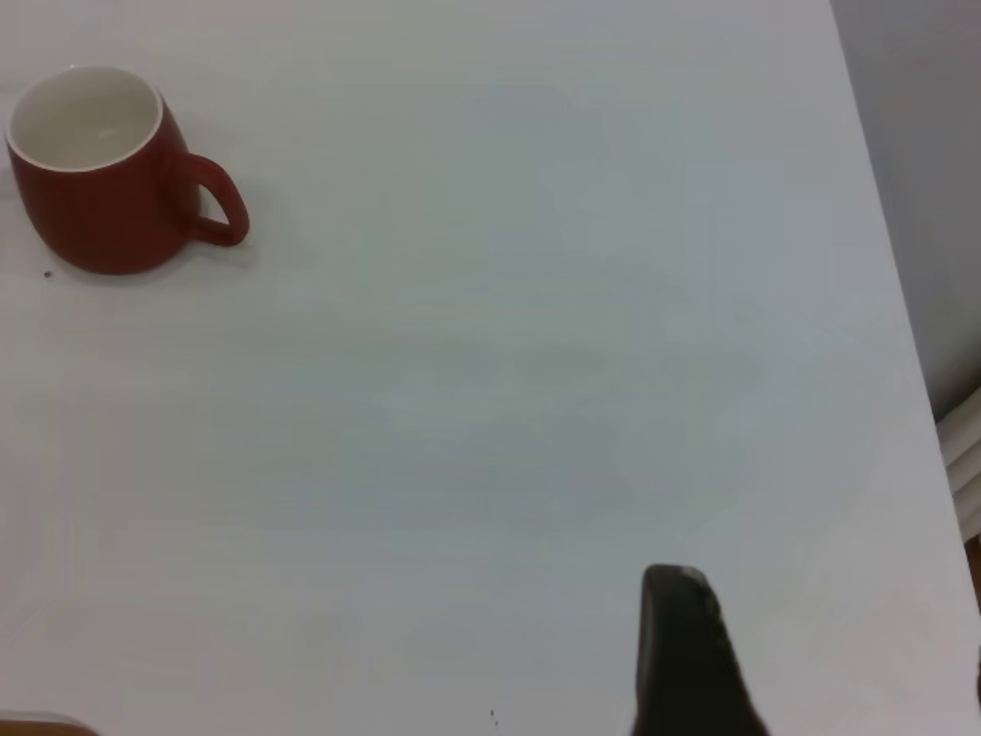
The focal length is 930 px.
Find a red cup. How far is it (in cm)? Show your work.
Location: (101, 184)
Edges: (91, 66), (153, 267)
Size in the image = sqrt((153 - 91)**2 + (267 - 66)**2) = 210 px
True size ~ 11.1 cm
Distance from the camera = focal length * true size / size in the image = 930 * 11.1 / 210 = 49.2 cm
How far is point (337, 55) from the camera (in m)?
0.650
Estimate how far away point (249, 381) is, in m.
0.519
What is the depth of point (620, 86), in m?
0.655
